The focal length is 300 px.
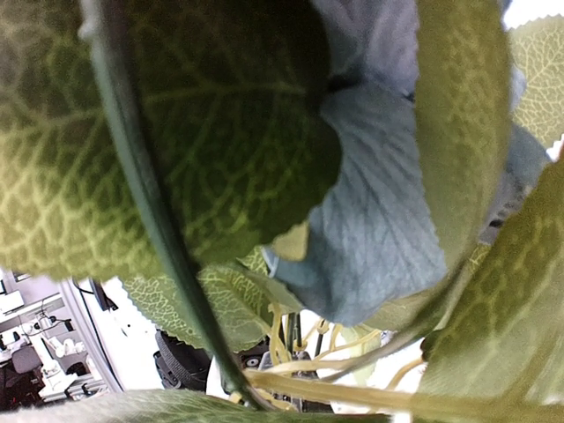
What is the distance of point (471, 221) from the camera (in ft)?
0.205

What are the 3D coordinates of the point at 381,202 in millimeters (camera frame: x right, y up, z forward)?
(22, 2, 65)

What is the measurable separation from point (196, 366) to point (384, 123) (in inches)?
10.64

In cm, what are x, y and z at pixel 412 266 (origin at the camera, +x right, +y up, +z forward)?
(3.1, -1.4, 6.7)

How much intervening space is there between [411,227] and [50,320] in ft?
3.321

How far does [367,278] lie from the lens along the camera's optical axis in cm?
6.9

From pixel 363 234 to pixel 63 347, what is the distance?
1340 millimetres

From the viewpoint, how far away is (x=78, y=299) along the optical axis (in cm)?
59.1

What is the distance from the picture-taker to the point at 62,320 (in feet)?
2.281

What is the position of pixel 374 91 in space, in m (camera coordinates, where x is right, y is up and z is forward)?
(0.020, 0.026, 0.061)

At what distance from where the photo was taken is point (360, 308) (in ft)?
0.234

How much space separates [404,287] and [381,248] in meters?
0.013

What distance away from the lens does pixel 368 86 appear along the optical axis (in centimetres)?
6.1

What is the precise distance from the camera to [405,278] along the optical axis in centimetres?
6.8

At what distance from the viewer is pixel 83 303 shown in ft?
1.952

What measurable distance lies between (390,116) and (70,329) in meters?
0.951

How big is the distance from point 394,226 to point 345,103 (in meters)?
0.030

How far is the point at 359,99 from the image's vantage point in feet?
0.202
